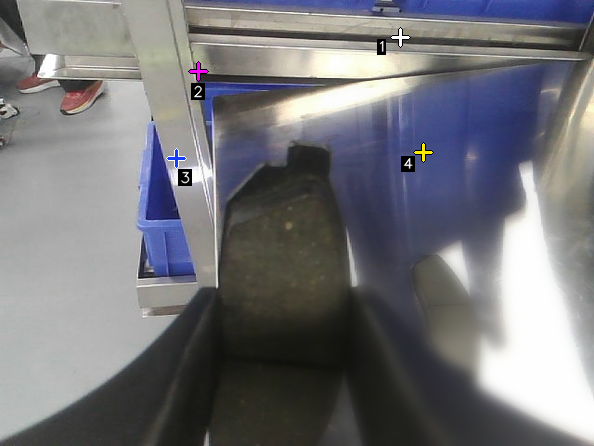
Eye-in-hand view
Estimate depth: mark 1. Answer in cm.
approximately 63.7 cm
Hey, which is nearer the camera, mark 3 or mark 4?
mark 4
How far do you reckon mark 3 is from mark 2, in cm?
approximately 12.9 cm
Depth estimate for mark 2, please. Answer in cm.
approximately 57.4 cm
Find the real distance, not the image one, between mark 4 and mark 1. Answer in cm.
approximately 22.3 cm
